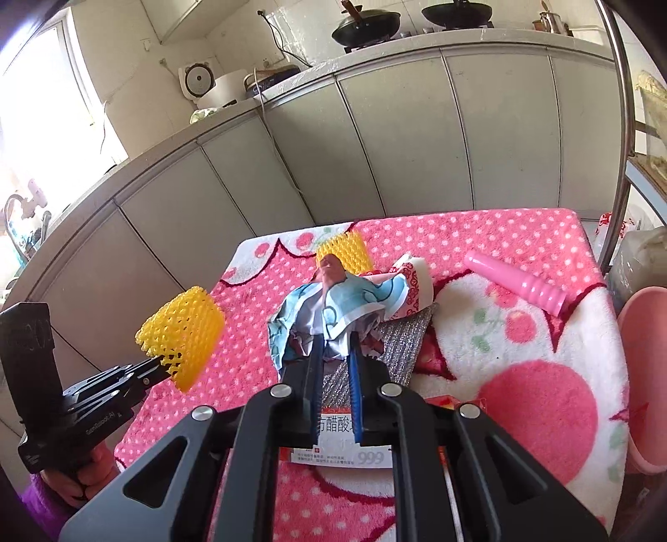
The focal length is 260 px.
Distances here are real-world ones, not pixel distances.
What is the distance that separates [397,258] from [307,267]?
0.389ft

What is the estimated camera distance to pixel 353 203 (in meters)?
1.140

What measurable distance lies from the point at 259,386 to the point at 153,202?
0.651 meters

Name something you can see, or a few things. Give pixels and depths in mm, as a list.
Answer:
- blanket (521,332): 167 mm

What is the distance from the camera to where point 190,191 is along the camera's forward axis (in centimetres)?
69.0

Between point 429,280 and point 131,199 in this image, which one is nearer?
point 429,280

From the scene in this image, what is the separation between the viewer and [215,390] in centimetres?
24.0

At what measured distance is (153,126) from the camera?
93.3 centimetres

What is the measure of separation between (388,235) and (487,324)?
6.44 inches

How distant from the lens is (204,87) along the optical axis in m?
1.097

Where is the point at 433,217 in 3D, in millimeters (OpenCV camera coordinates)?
(120, -70, 291)

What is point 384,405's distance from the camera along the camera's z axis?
74 millimetres

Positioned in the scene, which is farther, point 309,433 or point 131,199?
point 131,199

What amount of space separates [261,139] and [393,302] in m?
1.066

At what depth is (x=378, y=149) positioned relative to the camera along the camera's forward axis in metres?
0.900

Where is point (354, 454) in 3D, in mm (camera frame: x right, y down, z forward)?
(13, 115, 136)

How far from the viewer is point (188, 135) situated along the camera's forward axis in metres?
0.644

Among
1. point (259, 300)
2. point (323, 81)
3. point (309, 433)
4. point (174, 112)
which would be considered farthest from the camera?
point (174, 112)
